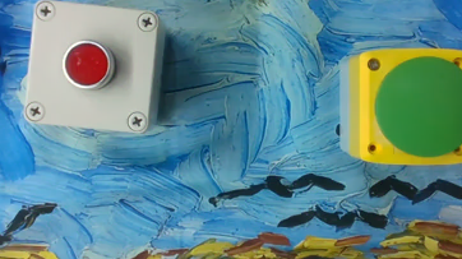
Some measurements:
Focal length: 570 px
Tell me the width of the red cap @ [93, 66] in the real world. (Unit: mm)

27 millimeters

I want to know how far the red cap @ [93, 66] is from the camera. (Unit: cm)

33 centimeters

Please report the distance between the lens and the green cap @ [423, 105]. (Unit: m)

0.34 meters

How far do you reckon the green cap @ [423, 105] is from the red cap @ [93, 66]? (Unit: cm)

19 centimeters

